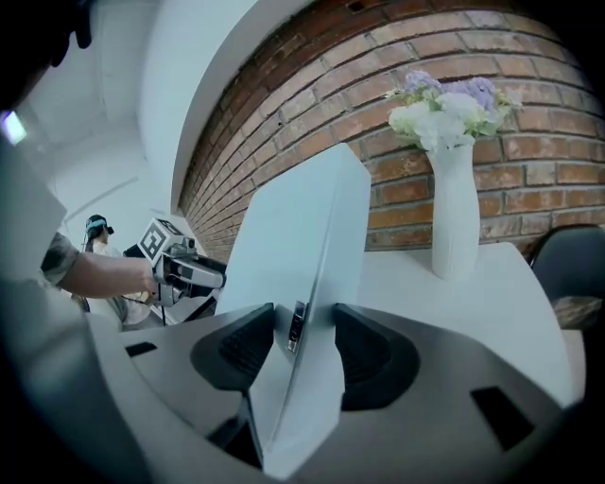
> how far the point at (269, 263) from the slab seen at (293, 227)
About 39 mm
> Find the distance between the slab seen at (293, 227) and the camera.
About 120 mm
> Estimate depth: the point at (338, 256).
About 102 mm
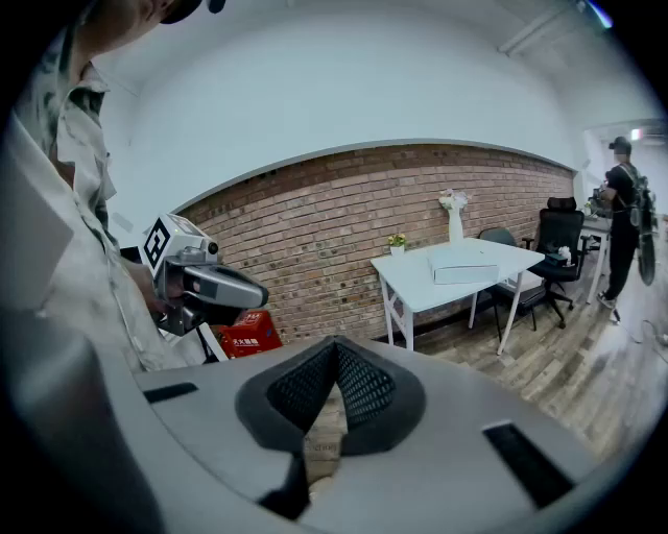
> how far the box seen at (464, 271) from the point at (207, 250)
About 714 mm
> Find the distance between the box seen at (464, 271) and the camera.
About 474 mm
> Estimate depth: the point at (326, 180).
About 924 mm
